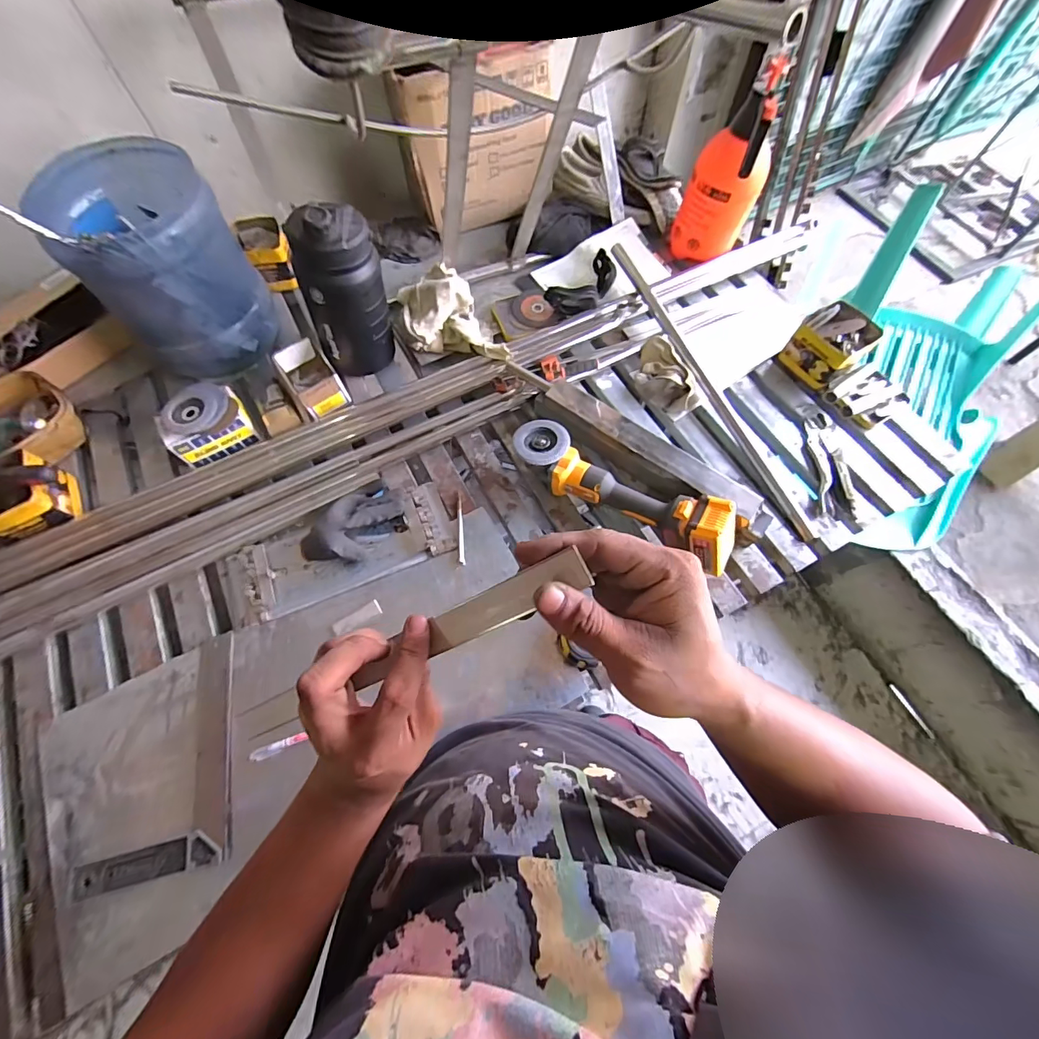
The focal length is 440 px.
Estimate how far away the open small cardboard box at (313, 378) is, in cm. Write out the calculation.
Edges: (290, 345), (334, 412)
Actual size ≈ 15.4 cm
Size in the image = √((334 − 290)² + (412 − 345)²) = 80 px
Distance from the camera = focal length × actual size / size in the image = 440 × 15.4 / 80 = 84.7 cm
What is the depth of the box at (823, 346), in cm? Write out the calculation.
Edges: (791, 376), (861, 313)
Actual size ≈ 18.8 cm
Size in the image = √((861 − 791)² + (376 − 313)²) = 94 px
Distance from the camera = focal length × actual size / size in the image = 440 × 18.8 / 94 = 88.0 cm
